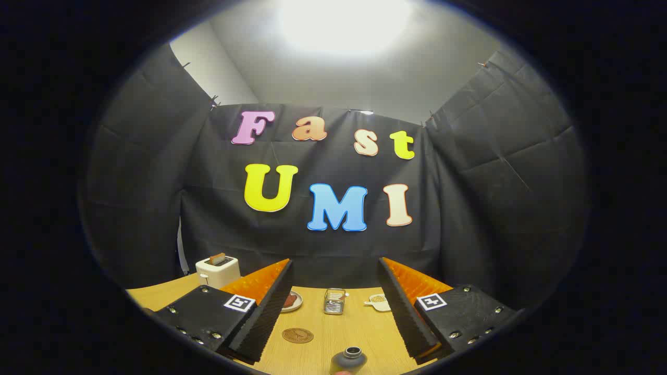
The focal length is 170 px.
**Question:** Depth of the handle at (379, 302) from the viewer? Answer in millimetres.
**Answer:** Depth: 535 mm.

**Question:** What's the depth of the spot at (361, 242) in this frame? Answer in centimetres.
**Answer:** That's 86.8 cm.

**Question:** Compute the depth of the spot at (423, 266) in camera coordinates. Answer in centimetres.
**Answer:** Maybe 81.5 cm.

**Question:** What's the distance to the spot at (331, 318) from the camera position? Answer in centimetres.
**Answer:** Depth: 43.4 cm.

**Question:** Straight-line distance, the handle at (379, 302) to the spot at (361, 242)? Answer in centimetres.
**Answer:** Approximately 39.0 cm.

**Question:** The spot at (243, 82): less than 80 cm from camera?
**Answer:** no

